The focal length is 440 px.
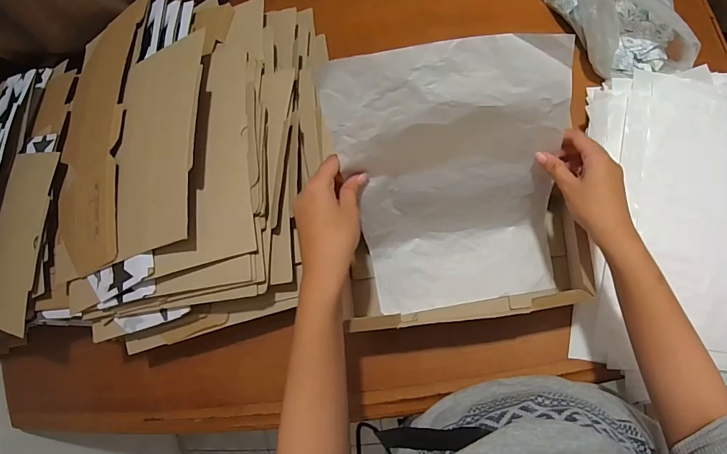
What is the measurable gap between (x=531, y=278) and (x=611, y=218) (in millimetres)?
169

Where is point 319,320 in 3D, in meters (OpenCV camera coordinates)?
(-0.037, 0.074, 0.356)

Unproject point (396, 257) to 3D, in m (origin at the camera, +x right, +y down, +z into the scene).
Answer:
(0.040, 0.036, 0.525)

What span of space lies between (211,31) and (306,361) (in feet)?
1.570

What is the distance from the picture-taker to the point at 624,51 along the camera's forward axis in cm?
50.7

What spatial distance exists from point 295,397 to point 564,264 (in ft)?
1.136

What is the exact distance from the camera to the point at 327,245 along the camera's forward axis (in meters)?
0.366

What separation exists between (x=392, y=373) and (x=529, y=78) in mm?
371

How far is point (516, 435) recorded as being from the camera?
302 mm

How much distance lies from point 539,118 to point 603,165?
0.240 feet

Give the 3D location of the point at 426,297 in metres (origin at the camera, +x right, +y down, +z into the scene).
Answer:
(0.073, 0.083, 0.512)

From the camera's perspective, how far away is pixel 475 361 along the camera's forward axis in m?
0.504

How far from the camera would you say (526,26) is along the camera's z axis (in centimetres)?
57.1

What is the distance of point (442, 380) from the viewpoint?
0.510 m

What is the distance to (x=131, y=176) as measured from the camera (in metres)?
0.485

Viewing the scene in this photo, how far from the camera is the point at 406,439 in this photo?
46.5cm

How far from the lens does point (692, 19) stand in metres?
0.505
